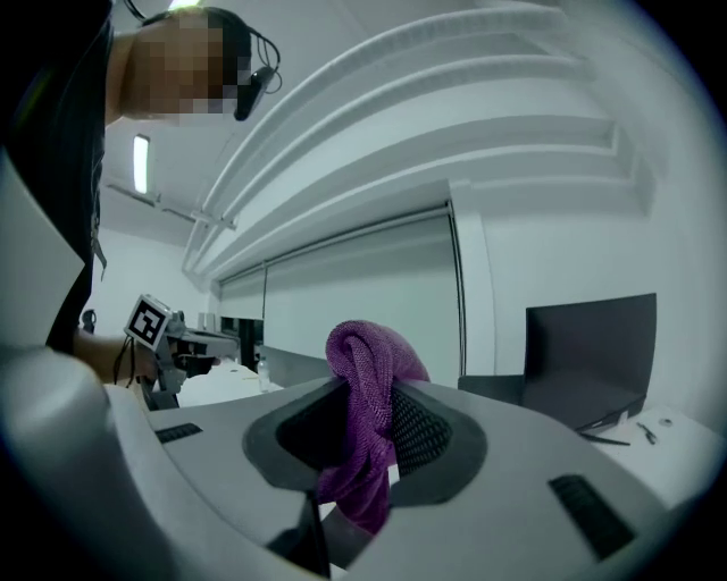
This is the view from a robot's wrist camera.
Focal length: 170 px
The spot at (x=314, y=355) farther than the spot at (x=435, y=295) by? Don't use digits. -> thirty-six centimetres
The spot at (x=218, y=216) farther than the spot at (x=223, y=395) by? Don't use digits. -> forty-nine centimetres
The spot at (x=306, y=272) farther than the spot at (x=444, y=336) by? Don't use digits. -> fifty-five centimetres
